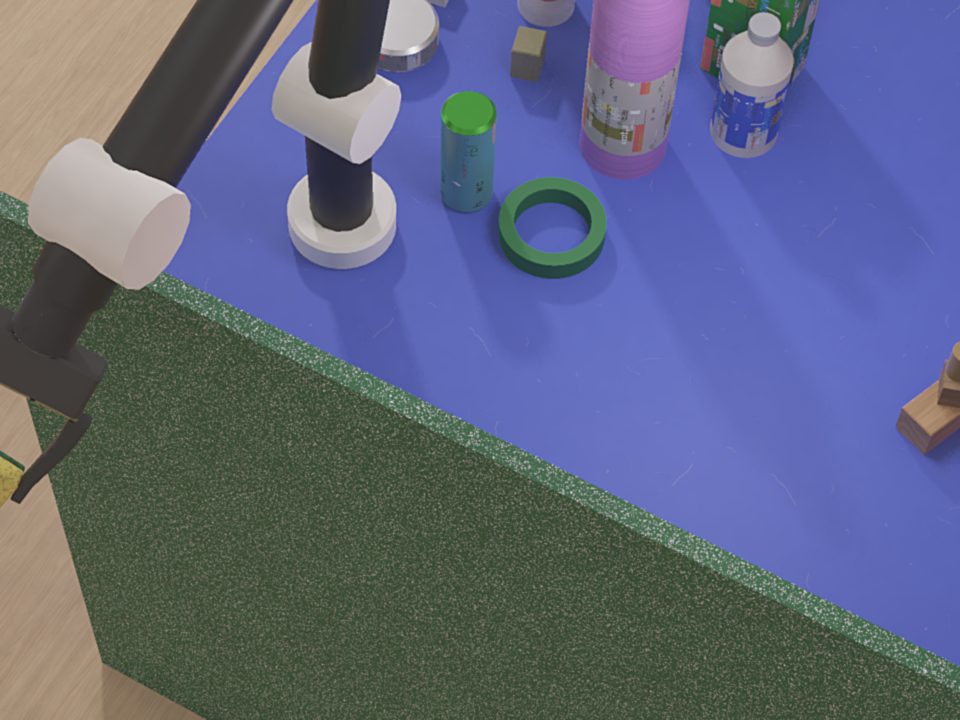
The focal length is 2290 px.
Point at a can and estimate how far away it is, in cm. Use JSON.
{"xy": [467, 151], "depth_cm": 217.5}
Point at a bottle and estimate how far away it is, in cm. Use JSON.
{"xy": [752, 89], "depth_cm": 221.6}
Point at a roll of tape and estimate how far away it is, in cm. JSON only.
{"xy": [557, 195], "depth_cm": 226.3}
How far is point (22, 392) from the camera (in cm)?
175.2
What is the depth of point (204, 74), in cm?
169.8
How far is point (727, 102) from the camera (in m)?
2.252
